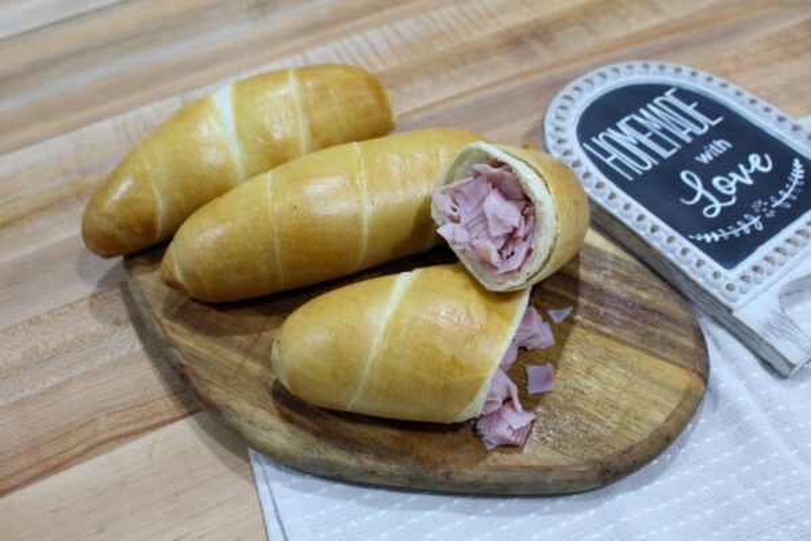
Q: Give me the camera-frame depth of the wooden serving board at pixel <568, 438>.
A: 42.4 centimetres.
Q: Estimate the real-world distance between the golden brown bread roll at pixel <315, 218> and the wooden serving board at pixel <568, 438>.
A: 14.9 centimetres.
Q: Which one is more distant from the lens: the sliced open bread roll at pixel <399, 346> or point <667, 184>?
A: Point <667, 184>.
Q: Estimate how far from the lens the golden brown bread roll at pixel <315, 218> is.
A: 44.9 centimetres.
